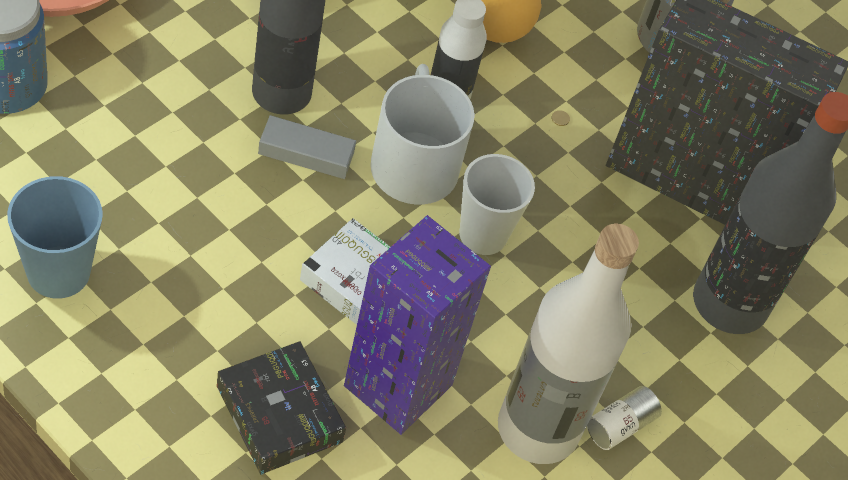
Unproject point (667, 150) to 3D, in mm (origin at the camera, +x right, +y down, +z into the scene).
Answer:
(235, -86, 1640)

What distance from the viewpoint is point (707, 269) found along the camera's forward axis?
1.587m

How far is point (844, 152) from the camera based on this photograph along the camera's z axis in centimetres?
175.6

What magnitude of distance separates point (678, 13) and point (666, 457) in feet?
1.316

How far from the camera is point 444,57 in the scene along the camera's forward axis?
1.657 meters

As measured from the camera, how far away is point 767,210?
1.461 meters

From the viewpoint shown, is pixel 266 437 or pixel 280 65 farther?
pixel 280 65

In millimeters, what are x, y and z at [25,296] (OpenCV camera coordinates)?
(-357, 51, 1522)

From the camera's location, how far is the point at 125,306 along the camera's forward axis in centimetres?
153.1

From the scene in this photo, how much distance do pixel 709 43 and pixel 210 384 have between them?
54.0 centimetres

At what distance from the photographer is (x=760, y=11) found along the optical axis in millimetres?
1851

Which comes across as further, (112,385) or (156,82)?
(156,82)

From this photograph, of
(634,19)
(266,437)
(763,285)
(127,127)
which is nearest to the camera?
(266,437)

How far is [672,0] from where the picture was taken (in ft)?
5.647

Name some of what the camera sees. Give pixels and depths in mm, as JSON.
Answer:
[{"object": "cup", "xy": [56, 227], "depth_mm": 1532}, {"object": "battery", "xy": [624, 417], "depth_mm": 1505}]

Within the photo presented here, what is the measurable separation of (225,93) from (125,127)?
10.7 centimetres

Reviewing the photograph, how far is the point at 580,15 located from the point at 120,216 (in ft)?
1.796

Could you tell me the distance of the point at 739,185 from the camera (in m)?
1.629
